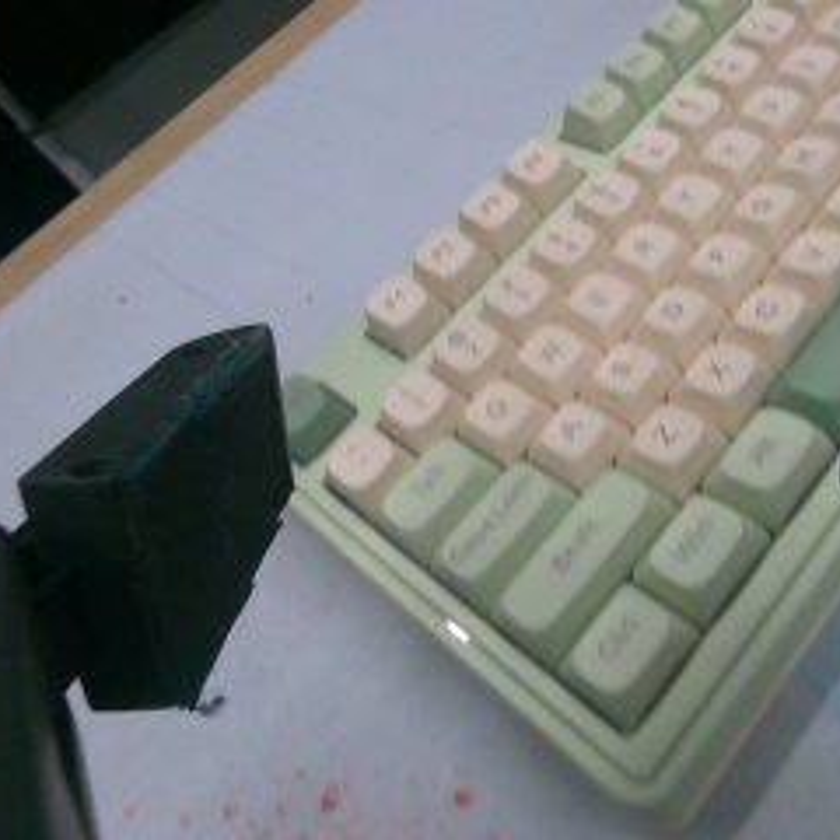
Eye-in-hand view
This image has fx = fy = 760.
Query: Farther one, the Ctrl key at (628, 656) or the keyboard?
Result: Between the Ctrl key at (628, 656) and the keyboard, the one lying at greater depth is the keyboard.
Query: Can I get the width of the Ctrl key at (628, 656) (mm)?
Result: The physical width of the Ctrl key at (628, 656) comes out to 17 mm.
